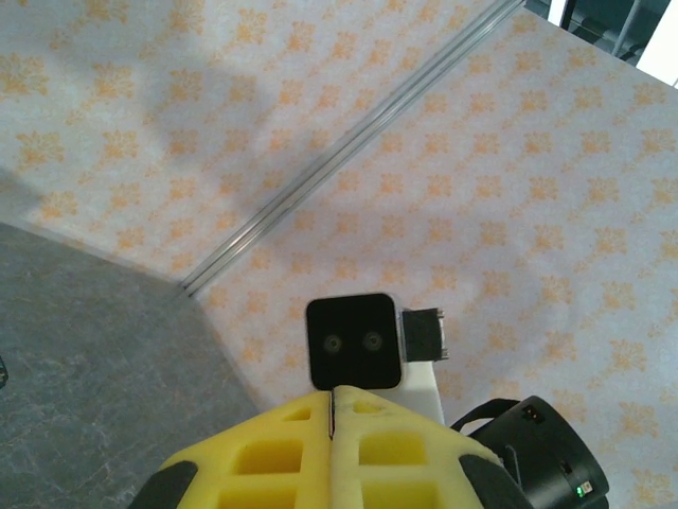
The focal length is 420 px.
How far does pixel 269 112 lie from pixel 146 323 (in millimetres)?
398

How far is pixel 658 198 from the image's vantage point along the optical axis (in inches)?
27.47

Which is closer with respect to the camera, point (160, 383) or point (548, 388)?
point (160, 383)

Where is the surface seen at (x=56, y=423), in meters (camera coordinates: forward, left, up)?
(0.373, 0.250, -0.152)

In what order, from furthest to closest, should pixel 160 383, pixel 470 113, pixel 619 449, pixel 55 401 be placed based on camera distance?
pixel 470 113, pixel 619 449, pixel 160 383, pixel 55 401

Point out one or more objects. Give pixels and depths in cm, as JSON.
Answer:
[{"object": "key", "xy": [332, 411], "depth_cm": 7.8}]

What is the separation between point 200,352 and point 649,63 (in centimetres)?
242.8

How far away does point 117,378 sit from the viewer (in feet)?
1.59

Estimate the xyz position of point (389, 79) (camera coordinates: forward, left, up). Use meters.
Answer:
(0.840, -0.112, 0.357)

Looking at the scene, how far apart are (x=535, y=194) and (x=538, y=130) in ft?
0.43

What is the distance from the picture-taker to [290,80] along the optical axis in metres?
0.69

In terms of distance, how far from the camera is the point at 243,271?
89.0 centimetres

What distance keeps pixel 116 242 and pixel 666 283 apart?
0.90 meters

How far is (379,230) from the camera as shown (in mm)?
829

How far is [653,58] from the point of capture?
198.7cm

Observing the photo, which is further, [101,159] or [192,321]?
[192,321]

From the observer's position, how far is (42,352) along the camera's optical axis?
0.42 meters

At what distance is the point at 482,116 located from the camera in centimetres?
83.3
